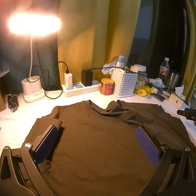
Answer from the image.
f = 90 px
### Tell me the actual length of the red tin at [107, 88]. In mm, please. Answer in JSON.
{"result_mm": 75}

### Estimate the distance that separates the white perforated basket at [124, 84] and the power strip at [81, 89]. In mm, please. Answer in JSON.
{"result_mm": 179}

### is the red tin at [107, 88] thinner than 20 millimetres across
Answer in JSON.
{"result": false}

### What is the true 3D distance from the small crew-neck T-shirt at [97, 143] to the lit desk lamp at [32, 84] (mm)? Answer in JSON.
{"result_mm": 330}

